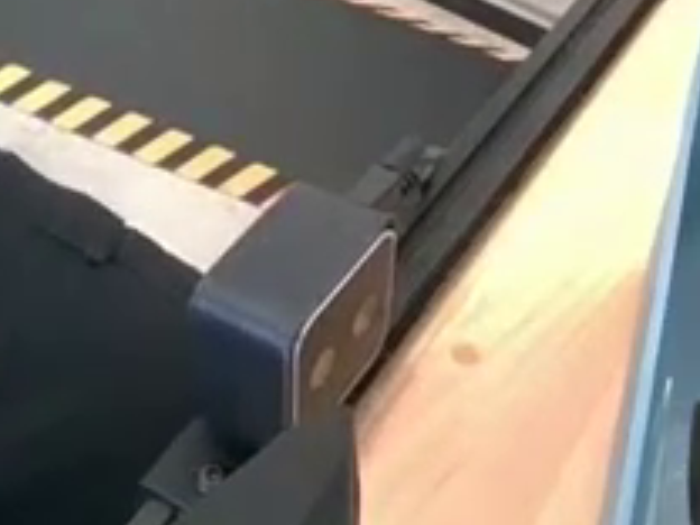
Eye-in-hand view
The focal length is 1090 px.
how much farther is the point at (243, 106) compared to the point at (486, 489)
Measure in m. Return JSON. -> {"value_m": 1.25}
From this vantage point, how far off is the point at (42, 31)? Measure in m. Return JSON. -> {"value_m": 1.57}
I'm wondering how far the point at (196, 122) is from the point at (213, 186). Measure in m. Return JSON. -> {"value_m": 0.12}
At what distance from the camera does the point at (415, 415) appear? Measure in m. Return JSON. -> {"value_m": 0.28}
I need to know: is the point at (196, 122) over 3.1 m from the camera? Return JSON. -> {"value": false}
